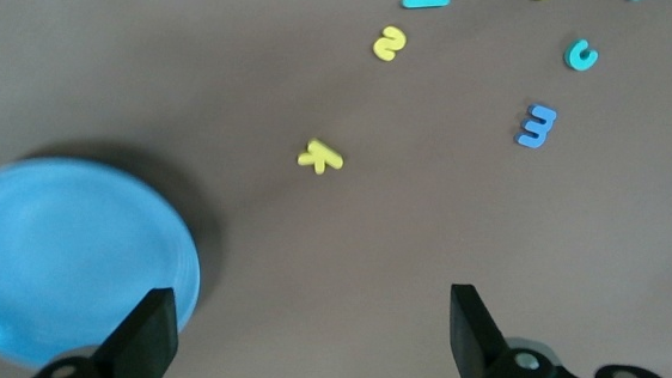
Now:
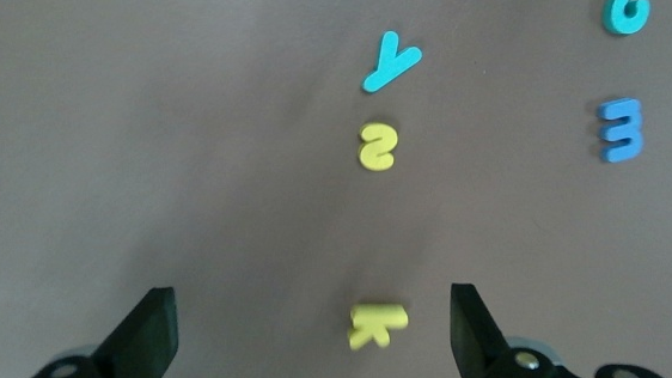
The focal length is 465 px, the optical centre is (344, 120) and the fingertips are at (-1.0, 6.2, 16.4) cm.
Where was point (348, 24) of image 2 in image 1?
out of view
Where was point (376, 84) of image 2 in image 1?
[410, 4]
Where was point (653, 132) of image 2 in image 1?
[554, 138]
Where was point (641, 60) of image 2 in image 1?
[573, 90]
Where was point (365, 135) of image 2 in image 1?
[386, 31]
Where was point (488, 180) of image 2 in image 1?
[440, 107]
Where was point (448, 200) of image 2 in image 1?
[410, 105]
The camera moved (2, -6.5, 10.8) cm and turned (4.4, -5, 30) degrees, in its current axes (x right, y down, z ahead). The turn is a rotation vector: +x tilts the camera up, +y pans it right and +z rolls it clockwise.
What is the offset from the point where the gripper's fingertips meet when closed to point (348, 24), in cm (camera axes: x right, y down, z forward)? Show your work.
Same point in image 1: out of view, so can't triangulate
Depth ~ 24.1 cm
Right of the camera = (x - centre x) * depth / focal length = (348 - 344) * 24.1 / 465 = 0.2 cm
Down from the camera = (y - centre y) * depth / focal length = (24 - 120) * 24.1 / 465 = -5.0 cm
From the fingertips = (right, down, depth) - fingertips = (0.2, -5.0, 24.1) - (-1.0, 6.2, 16.4) = (1.2, -11.2, 7.7) cm
Is that point where the fingertips would close? no
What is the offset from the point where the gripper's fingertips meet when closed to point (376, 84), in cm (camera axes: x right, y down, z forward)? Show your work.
Same point in image 1: (410, 4)
Lens distortion: small
With the camera's turn undone = (410, 4) rotated by (-4.4, 5, -30) degrees = (391, 11)
Parallax in y = 11 - 84 = -73 px
Pixels from centre = 11 - 120 = -109 px
Depth = (focal length * move down - pixels from centre * move ahead) / parallax = (465 * (-6.5) - (-109) * 10.8) / (-73) = (-3022.5 - (-1177.2)) / (-73) = -1845.3 / (-73) = 25.3 cm
Right of the camera = (x - centre x) * depth / focal length = (376 - 344) * 25.3 / 465 = 1.7 cm
Down from the camera = (y - centre y) * depth / focal length = (84 - 120) * 25.3 / 465 = -2.0 cm
From the fingertips = (right, down, depth) - fingertips = (1.7, -2.0, 25.3) - (-1.0, 6.2, 16.4) = (2.7, -8.2, 8.9) cm
Is that point where the fingertips would close? no
